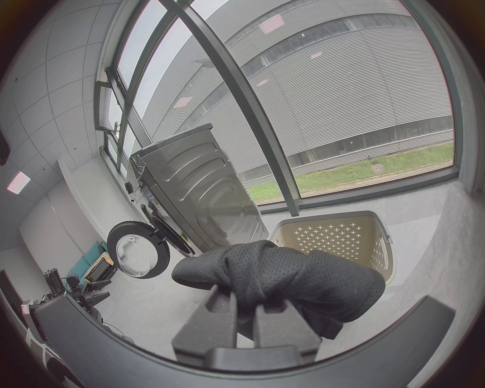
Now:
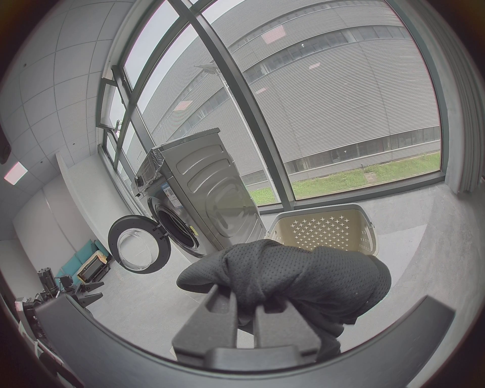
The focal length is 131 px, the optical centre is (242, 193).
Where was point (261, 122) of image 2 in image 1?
[260, 115]
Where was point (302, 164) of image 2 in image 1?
[308, 156]
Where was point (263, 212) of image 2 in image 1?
[265, 212]
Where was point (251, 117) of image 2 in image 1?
[249, 109]
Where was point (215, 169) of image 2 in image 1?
[207, 170]
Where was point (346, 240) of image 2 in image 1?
[357, 248]
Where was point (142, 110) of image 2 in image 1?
[141, 109]
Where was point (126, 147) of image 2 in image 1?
[128, 147]
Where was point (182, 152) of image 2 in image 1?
[167, 155]
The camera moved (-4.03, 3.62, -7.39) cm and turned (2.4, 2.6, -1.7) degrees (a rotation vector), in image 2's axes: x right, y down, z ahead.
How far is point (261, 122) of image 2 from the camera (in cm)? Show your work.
Match in image 1: (260, 115)
Lens distortion: too large to triangulate
Depth by eye: about 83.5 cm
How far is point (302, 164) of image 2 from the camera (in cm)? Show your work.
Match in image 1: (308, 156)
Lens distortion: too large to triangulate
Depth by eye: about 93.8 cm
